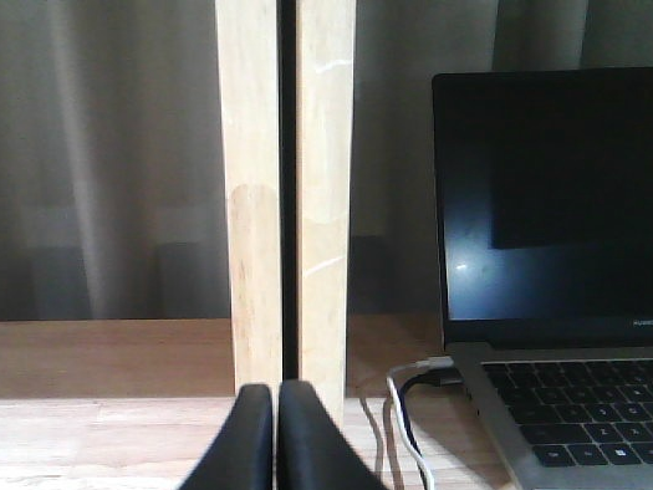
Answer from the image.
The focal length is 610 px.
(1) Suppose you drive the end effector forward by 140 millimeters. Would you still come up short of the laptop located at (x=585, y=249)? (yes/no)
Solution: Yes.
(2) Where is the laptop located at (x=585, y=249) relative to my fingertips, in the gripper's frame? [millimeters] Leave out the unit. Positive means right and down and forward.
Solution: (239, 83, 332)
